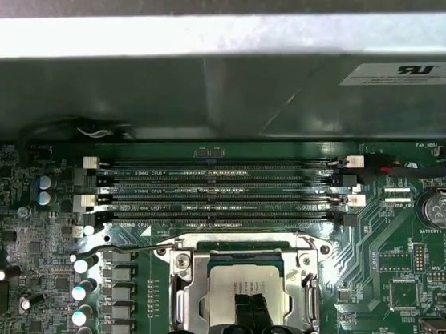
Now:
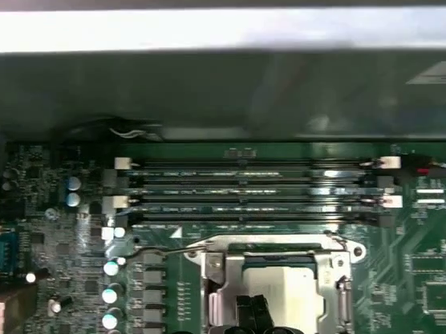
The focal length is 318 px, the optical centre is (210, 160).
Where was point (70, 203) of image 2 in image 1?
[41, 202]
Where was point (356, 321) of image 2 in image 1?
[322, 318]
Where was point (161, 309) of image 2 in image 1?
[130, 306]
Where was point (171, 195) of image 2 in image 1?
[141, 194]
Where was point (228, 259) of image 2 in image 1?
[195, 256]
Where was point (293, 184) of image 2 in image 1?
[261, 183]
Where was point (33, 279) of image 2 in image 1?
[3, 277]
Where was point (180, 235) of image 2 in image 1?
[149, 234]
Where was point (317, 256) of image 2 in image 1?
[283, 254]
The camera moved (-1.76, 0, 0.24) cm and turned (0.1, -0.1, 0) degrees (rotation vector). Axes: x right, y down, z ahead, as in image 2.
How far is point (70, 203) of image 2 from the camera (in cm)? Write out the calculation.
Match in image 1: (41, 202)
Lens distortion: small
Corrected for the turn = (41, 202) rotated by (-0.1, 0.1, 0) degrees = (42, 203)
Disparity in x = 42 - 70 = -28 px
Pixels from centre = 42 - 210 = -168 px
Depth = (focal length * move right - pixels from centre * move ahead) / disparity = (318 * (-1.76) - (-168) * 0.24) / (-28) = (-559.68 - (-40.32)) / (-28) = -519.36 / (-28) = 18.5 cm
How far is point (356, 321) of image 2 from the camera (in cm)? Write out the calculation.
Match in image 1: (322, 318)
Lens distortion: small
Corrected for the turn = (322, 318) rotated by (-0.1, 0.1, 0) degrees = (323, 319)
Disparity in x = 323 - 356 = -33 px
Pixels from centre = 323 - 210 = 113 px
Depth = (focal length * move right - pixels from centre * move ahead) / disparity = (318 * (-1.76) - 113 * 0.24) / (-33) = (-559.68 - 27.12) / (-33) = -586.8 / (-33) = 17.8 cm
